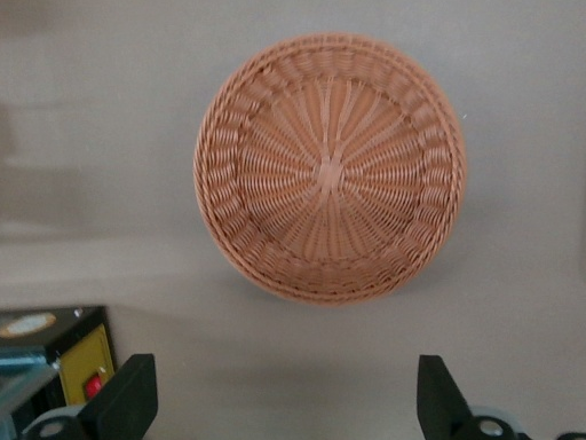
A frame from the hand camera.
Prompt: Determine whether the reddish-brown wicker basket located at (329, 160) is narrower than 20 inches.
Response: yes

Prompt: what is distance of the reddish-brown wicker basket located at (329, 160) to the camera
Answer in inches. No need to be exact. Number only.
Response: 20

